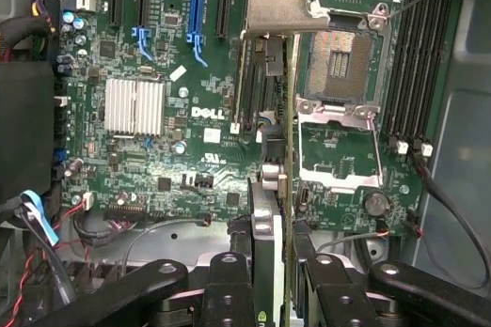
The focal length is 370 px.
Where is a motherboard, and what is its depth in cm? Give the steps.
Location: (177, 97)
Endpoints: (57, 62), (446, 62)
Size in the image = 446 − 57 = 389 px
Actual size ≈ 30.7 cm
Distance = focal length × actual size ÷ size in the image = 370 × 30.7 ÷ 389 = 29.2 cm
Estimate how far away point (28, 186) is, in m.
0.247
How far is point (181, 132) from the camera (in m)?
0.300
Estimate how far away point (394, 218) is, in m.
0.325
